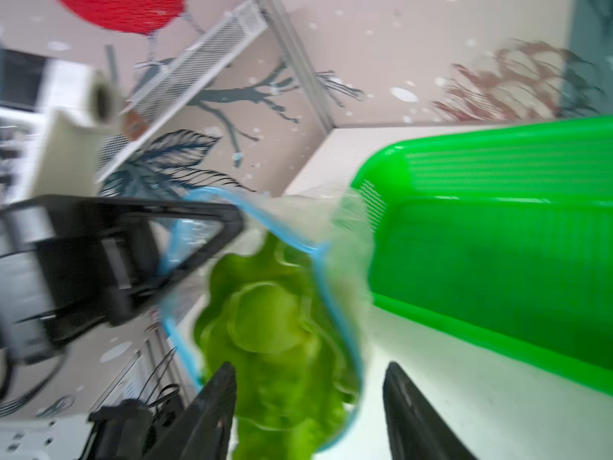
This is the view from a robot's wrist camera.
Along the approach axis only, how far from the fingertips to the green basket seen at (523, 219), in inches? 10.3 inches
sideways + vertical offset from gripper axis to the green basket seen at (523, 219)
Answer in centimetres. 29.5 centimetres to the right, 6.1 centimetres down
